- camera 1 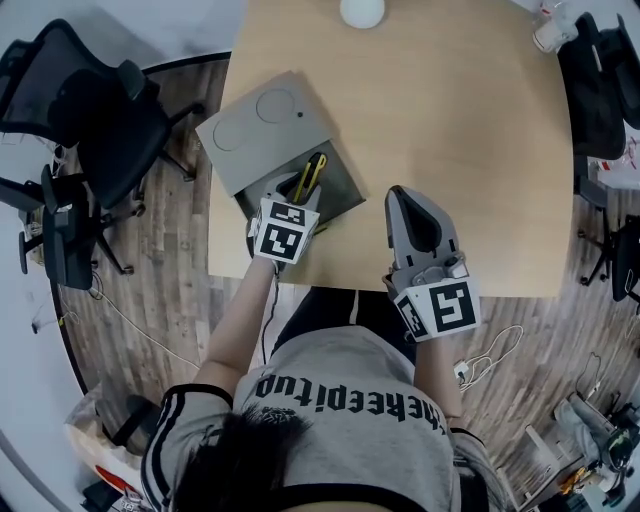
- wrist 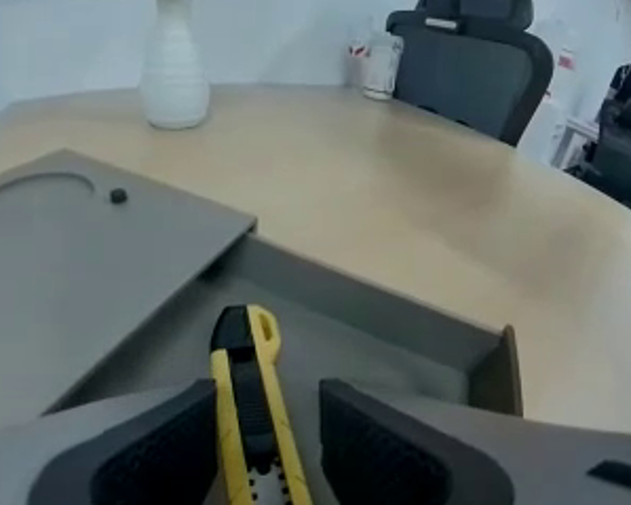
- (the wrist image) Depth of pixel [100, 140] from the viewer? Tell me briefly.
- In camera coordinates, pixel [100, 140] has a depth of 341 mm.
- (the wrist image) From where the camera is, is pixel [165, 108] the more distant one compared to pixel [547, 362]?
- yep
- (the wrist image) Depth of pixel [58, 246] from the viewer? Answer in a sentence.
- From the look of it, pixel [58, 246] is 126 mm from the camera.
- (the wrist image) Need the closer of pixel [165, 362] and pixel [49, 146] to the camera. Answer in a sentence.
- Of the two, pixel [165, 362] and pixel [49, 146], the one nearest the camera is pixel [165, 362].
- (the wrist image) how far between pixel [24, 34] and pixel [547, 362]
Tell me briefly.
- The straight-line distance between pixel [24, 34] and pixel [547, 362] is 944 mm.
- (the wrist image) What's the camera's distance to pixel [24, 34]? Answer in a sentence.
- From the look of it, pixel [24, 34] is 408 mm from the camera.
